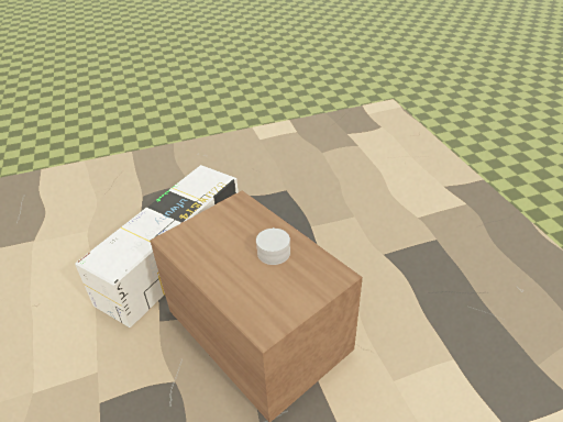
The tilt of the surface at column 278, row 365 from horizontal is 90°.
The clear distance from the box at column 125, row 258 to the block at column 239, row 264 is 0.009 metres.
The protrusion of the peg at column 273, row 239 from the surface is 0.007 metres.
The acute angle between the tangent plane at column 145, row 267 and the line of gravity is 0°.
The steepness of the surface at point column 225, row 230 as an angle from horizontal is 0°.
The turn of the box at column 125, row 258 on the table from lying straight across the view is 58°.
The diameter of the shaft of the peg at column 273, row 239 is 0.013 metres.
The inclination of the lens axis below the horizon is 40°.
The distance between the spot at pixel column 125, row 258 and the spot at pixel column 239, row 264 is 0.059 metres.
